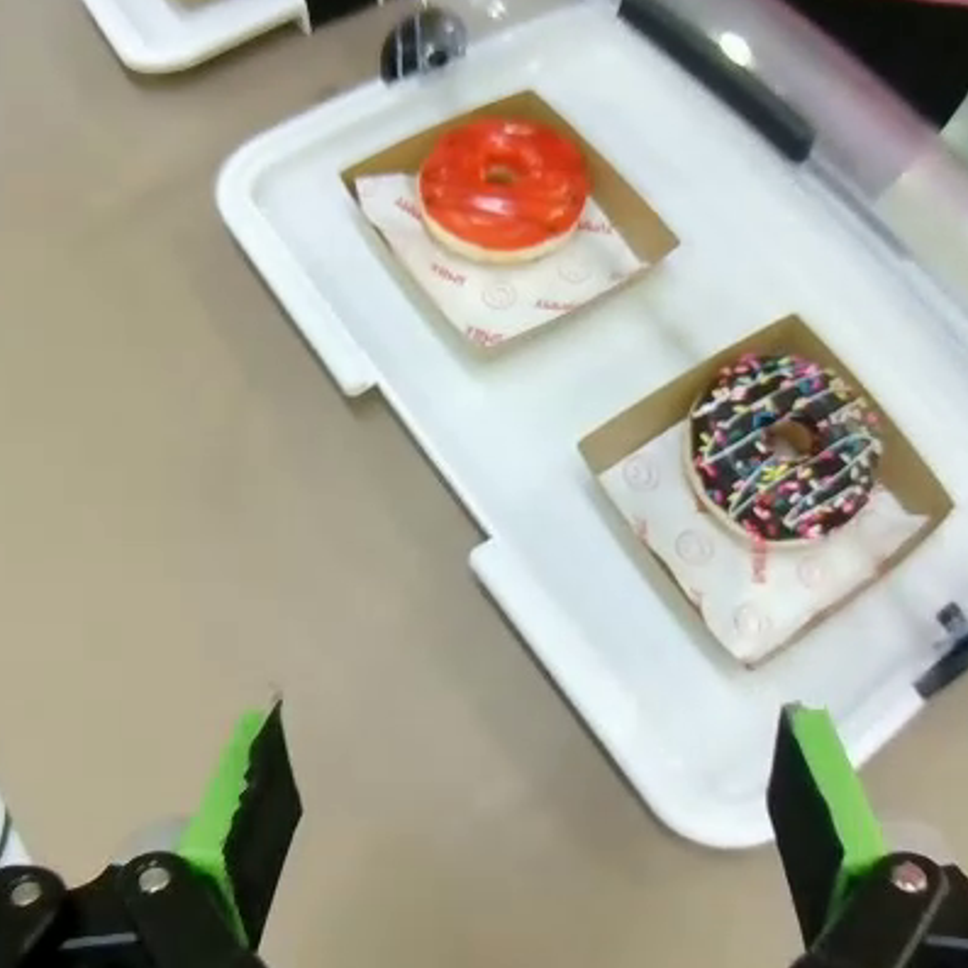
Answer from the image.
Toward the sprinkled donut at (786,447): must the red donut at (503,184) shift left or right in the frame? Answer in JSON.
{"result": "right"}
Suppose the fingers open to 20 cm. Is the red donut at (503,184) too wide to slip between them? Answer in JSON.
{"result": false}
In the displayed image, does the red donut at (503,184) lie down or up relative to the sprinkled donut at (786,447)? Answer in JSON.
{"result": "up"}
